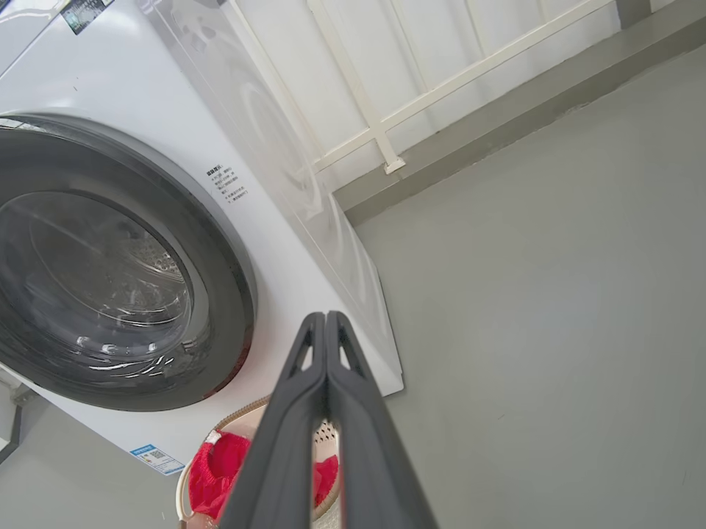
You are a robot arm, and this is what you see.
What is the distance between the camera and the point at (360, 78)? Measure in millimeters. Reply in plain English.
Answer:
Looking through the camera, the point at (360, 78) is about 1351 millimeters away.
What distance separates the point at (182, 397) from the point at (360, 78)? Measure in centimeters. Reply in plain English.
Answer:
The distance from the point at (182, 397) to the point at (360, 78) is 122.3 centimeters.
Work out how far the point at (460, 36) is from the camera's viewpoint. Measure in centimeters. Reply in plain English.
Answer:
From the viewpoint of this photo, the point at (460, 36) is 130.3 centimeters away.
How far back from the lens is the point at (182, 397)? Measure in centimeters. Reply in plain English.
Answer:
The point at (182, 397) lies at roughly 57.6 centimeters from the camera.
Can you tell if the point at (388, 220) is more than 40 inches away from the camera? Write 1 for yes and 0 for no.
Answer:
1
